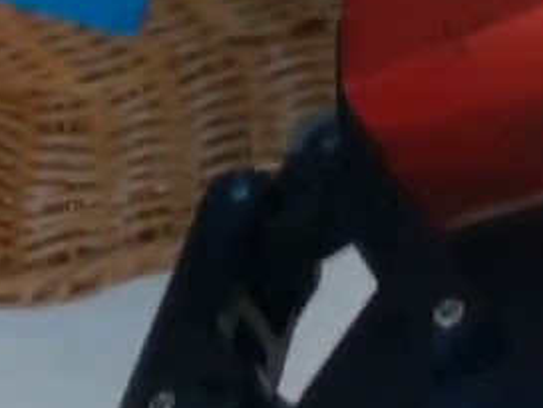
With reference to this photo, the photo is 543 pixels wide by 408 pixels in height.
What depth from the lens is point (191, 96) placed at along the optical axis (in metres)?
0.337

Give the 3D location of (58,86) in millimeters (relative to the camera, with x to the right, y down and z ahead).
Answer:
(-61, -34, 350)

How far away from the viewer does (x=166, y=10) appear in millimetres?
327

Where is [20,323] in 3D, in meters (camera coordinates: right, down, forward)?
(-0.090, 0.043, 0.442)

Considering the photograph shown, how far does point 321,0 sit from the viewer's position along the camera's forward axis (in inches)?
12.68

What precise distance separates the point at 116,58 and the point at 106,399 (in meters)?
0.173

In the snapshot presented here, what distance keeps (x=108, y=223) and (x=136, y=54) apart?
48mm

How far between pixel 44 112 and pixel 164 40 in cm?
4.6

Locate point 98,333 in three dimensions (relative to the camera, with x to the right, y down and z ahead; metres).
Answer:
(-0.062, 0.047, 0.443)

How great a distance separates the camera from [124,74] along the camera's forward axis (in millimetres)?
344

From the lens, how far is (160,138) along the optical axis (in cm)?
33.9

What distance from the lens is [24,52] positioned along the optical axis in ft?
1.118

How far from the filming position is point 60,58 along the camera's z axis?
0.342 m

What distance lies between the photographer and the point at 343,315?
1.396 feet

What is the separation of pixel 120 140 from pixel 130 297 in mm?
98

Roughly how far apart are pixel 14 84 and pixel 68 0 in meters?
0.090

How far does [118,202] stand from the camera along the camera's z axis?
1.108 feet
